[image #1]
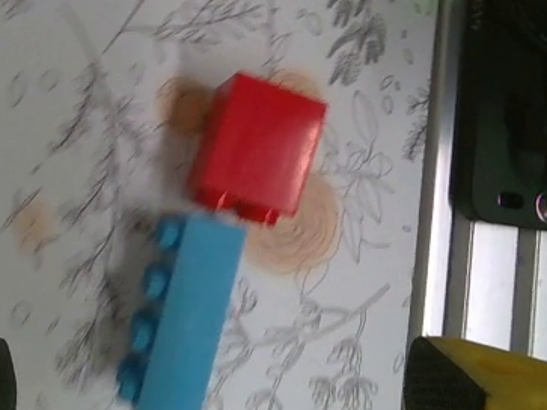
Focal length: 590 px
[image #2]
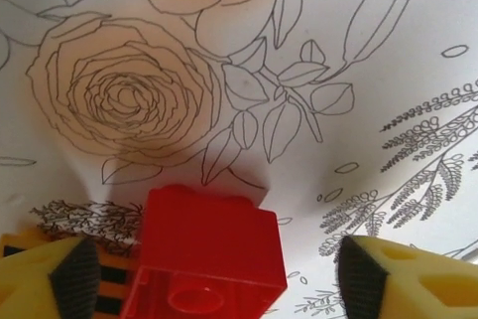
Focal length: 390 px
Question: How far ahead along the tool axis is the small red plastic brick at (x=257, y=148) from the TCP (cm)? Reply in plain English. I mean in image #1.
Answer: In the gripper's forward direction, the gap from the tips to the small red plastic brick at (x=257, y=148) measures 9.5 centimetres.

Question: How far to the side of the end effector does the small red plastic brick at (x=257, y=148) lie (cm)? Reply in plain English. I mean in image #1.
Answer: The left/right displacement of the small red plastic brick at (x=257, y=148) relative to the tool tip is 1.6 centimetres right.

